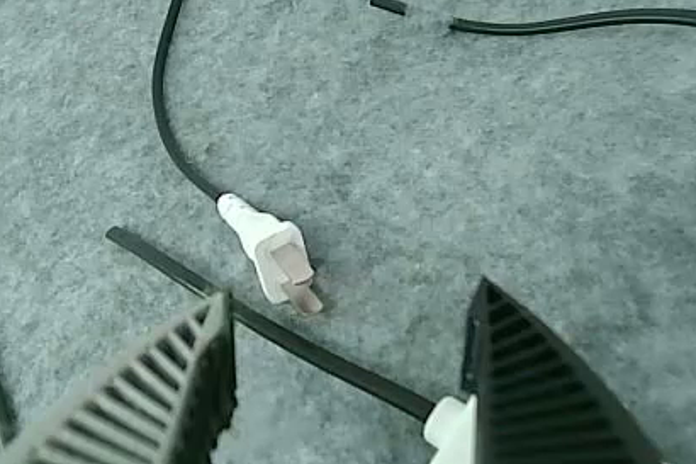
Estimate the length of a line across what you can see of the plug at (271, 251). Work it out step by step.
True size ~ 1.6 cm
Edges: (252, 263), (302, 235)
Apparent size = sqrt((302 - 252)**2 + (263 - 235)**2) = 57 px
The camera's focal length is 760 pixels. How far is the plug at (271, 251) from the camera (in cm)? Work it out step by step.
Depth = focal length * true size / apparent size = 760 * 1.6 / 57 = 21.3 cm
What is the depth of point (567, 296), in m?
0.19
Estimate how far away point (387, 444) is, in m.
0.19
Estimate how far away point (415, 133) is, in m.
0.24
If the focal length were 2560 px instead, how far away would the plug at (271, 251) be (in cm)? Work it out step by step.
Depth = focal length * true size / apparent size = 2560 * 1.6 / 57 = 71.9 cm
